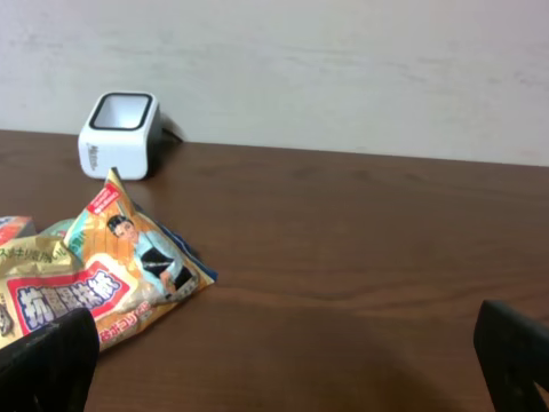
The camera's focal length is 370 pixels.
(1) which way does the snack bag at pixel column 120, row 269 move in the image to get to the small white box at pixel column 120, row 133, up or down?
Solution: up
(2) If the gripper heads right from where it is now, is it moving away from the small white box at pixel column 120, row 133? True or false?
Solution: true
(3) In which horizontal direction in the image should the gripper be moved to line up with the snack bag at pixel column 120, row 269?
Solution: left
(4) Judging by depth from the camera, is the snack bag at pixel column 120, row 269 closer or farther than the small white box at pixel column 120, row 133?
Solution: closer
